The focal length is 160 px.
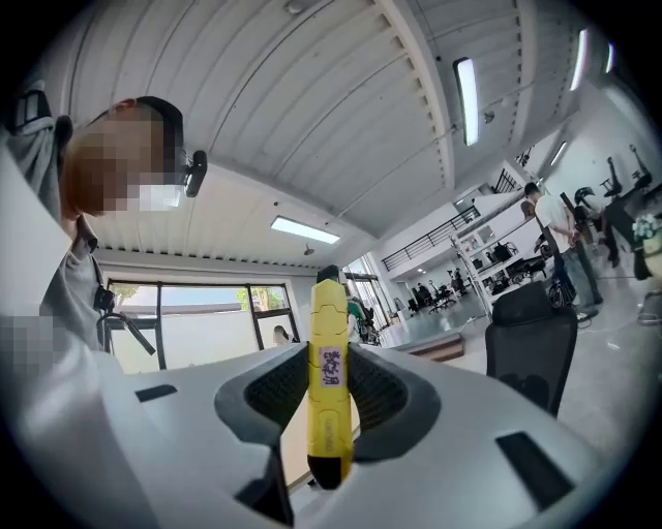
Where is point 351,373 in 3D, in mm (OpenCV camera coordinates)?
(16, 70, 97)

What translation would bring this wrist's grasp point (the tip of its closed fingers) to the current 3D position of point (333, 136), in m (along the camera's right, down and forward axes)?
(0.070, -1.446, 1.233)

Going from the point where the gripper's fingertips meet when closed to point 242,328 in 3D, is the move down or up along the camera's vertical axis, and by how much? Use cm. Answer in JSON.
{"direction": "down", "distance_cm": 106.1}

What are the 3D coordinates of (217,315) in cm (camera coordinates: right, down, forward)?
(-203.5, 82.5, 252.8)

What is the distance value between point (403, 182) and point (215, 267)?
11.653ft

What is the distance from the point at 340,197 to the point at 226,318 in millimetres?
2944

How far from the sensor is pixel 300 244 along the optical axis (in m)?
3.096

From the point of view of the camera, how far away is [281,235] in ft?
8.628

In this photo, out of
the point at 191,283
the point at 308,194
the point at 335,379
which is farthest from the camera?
the point at 191,283

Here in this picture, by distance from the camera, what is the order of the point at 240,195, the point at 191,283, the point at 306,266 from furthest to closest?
the point at 306,266 → the point at 191,283 → the point at 240,195

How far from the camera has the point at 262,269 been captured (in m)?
3.231

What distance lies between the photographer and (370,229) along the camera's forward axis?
11.060 feet

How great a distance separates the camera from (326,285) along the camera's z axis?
12.1 centimetres

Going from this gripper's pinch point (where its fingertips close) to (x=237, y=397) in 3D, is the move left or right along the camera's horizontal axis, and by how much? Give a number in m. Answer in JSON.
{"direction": "left", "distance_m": 0.037}

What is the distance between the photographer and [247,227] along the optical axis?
7.125 ft

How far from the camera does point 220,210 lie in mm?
1702

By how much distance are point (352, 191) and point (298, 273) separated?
2449mm

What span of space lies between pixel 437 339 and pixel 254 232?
401.8 centimetres

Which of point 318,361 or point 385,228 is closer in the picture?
point 318,361

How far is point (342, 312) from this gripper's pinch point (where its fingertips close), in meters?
0.030

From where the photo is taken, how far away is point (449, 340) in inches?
96.92

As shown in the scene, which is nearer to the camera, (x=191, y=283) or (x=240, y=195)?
(x=240, y=195)

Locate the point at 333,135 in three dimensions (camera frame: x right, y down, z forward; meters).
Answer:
(0.063, -1.400, 1.332)

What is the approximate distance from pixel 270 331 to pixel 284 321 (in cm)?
43.2

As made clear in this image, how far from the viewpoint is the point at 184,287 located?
2258mm

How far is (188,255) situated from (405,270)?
20.152 feet

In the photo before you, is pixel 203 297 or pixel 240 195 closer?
pixel 240 195
